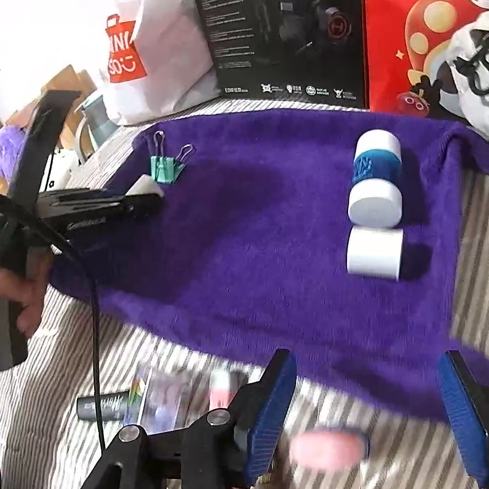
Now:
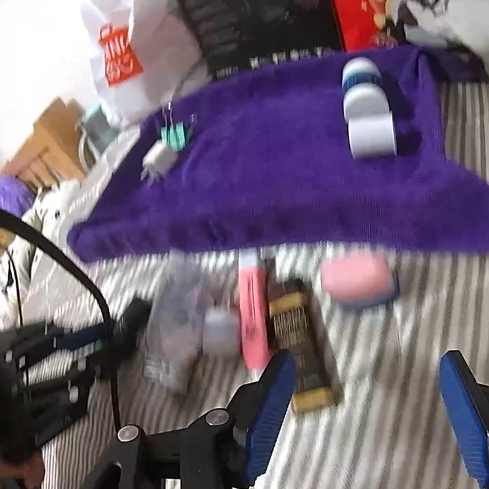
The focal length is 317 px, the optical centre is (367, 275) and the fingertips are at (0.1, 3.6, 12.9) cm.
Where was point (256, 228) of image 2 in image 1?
[232, 341]
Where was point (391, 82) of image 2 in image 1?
[411, 166]
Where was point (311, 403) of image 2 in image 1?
out of view
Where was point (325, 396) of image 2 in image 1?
out of view
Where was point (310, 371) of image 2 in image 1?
out of view
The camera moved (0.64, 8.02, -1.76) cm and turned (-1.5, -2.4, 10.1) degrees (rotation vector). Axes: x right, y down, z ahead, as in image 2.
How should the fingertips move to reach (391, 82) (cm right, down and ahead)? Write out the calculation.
Match in image 1: (411, 166)
Lens distortion: too large to triangulate
Depth ~ 25.9 cm
Right of the camera ~ 2.2 cm
Down from the camera ~ -18.3 cm
Offset = (right, down, depth) - fingertips = (2.2, -18.3, 25.9) - (0.1, 3.6, 12.9) = (2.1, -21.9, 13.0) cm
Would closing now pinch that exact spot? no
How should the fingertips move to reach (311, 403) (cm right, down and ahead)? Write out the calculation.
Match in image 1: out of view, so can't triangulate
Depth ~ 14.3 cm
Right of the camera ~ -2.7 cm
Down from the camera ~ 6.2 cm
Offset = (right, down, depth) - fingertips = (-2.7, 6.2, 14.3) - (0.1, 3.6, 12.9) = (-2.8, 2.6, 1.4) cm
Would closing now pinch that exact spot? no
